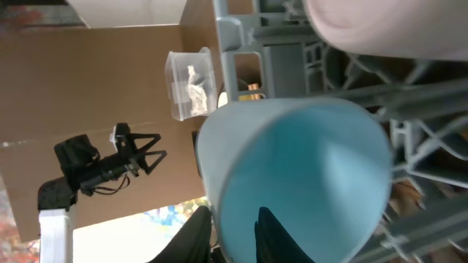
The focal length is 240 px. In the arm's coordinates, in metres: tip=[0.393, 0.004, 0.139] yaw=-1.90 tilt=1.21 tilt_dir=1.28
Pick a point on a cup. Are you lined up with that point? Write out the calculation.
Cup: at (307, 168)
Going straight down, the gripper lands at: (358, 181)
Error right in the image ≈ -0.028 m
Error up in the image ≈ -0.010 m (measured in the arm's xy plane; from this camera angle, the point appears above the landing spot)
Image right, in the arm's axes = (cos(yaw), sin(yaw)) = (cos(-1.90), sin(-1.90)) = (-0.323, -0.946)
Image up, in the arm's axes = (-sin(yaw), cos(yaw)) = (0.946, -0.323)
Move = error right × image right + error up × image up = -0.028 × (-0.323, -0.946) + (-0.010) × (0.946, -0.323) = (0.000, 0.030) m
Target = tip + move = (0.393, 0.004) + (0.000, 0.030) = (0.393, 0.034) m
Length of the move = √(0.000² + 0.030²) = 0.030 m
Lined up (within 0.02 m)? 0.030 ≥ 0.02, so no
